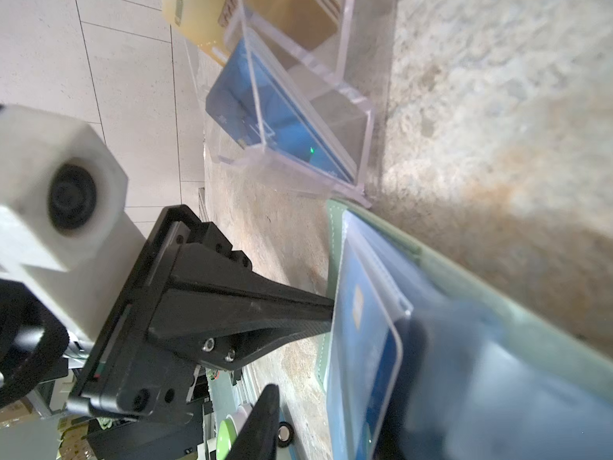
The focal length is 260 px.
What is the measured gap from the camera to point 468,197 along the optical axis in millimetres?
72

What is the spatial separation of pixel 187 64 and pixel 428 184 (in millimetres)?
545

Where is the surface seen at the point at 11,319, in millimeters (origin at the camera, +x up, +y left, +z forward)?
(-41, 145, 128)

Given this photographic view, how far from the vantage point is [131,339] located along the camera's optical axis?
0.348ft

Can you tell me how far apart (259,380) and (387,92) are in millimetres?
280

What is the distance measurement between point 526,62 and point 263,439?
0.336ft

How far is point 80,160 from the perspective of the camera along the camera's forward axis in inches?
3.05

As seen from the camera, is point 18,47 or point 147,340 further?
point 18,47

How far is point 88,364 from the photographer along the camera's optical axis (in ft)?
0.35

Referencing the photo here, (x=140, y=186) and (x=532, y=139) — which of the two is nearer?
(x=532, y=139)

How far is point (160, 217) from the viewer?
0.15 m

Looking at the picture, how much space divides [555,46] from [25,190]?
119 mm

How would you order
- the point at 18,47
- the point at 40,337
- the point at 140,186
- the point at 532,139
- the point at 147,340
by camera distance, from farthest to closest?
1. the point at 140,186
2. the point at 18,47
3. the point at 40,337
4. the point at 147,340
5. the point at 532,139

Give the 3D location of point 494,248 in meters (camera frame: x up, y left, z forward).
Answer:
(-0.005, -0.047, 0.066)

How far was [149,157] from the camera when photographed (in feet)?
1.79

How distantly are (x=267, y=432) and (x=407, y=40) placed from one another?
116 mm

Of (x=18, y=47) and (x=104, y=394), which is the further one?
(x=18, y=47)

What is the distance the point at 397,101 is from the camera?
92mm

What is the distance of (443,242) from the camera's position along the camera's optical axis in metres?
0.08

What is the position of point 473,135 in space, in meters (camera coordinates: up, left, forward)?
(0.023, -0.044, 0.070)

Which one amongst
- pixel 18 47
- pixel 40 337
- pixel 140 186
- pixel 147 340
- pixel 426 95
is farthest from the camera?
pixel 140 186

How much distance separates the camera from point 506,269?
63 millimetres
